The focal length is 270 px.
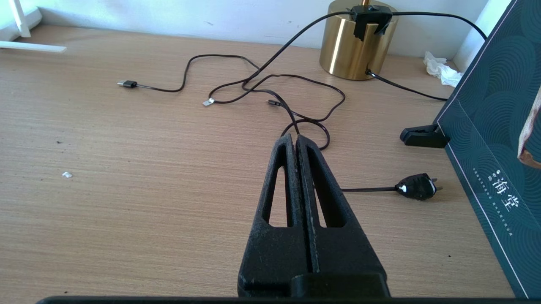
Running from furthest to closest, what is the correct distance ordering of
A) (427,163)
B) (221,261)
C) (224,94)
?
(224,94)
(427,163)
(221,261)

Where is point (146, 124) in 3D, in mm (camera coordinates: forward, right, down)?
(396, -181, -41)

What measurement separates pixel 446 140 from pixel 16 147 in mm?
591

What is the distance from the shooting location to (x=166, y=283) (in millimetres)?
254

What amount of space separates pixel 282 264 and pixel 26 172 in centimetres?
39.4

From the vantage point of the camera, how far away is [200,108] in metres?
0.425

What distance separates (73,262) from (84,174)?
0.112 meters

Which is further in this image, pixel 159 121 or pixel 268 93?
pixel 268 93

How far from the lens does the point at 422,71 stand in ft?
1.777

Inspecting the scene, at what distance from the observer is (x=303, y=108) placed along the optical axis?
17.36 inches

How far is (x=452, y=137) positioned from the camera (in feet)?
1.277

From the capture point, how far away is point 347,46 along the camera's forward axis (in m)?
0.464

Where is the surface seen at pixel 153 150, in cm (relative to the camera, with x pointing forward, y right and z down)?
(36.2, -15.7, -0.3)

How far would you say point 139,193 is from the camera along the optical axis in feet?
1.041

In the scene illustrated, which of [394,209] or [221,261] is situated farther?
[394,209]

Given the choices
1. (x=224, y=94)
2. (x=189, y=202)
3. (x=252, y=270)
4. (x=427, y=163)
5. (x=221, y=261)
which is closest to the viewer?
(x=252, y=270)

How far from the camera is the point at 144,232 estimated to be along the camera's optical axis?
0.938 ft

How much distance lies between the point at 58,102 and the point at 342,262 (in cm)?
49.9

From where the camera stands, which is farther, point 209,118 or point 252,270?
point 209,118

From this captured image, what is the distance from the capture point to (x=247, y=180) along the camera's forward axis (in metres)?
0.338

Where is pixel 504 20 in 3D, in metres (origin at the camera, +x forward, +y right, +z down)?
(0.312, 0.269, -0.152)

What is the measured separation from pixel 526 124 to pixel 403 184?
13.1 centimetres

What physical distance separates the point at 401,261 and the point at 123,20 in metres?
0.657
